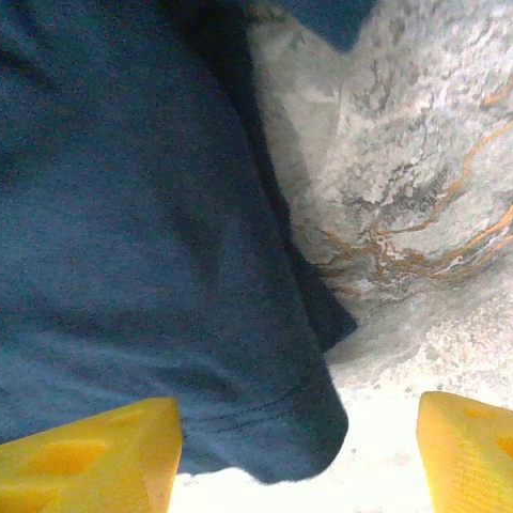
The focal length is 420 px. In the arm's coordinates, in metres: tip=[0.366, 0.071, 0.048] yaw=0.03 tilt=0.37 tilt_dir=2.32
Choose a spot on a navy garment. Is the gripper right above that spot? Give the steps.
Navy garment: pixel (127, 266)
Spot straight below the gripper: (312, 385)
Gap right in the picture: about -0.045 m
Gap up in the picture: about 0.031 m
Picture right, in the arm's axes = (cos(yaw), sin(yaw)) = (cos(0.03), sin(0.03)) = (1.000, 0.030)
Picture up, in the arm's axes = (-sin(yaw), cos(yaw)) = (-0.030, 1.000)
Move = gap right * picture right + gap up * picture up = -0.045 * (1.000, 0.030) + 0.031 * (-0.030, 1.000) = (-0.046, 0.030) m
Goal = tip + move = (0.366, 0.071) + (-0.046, 0.030) = (0.320, 0.101) m
Length of the move = sqrt((-0.046)^2 + 0.030^2) = 0.055 m
Lined up (within 0.02 m)? 0.055 >= 0.02, so no
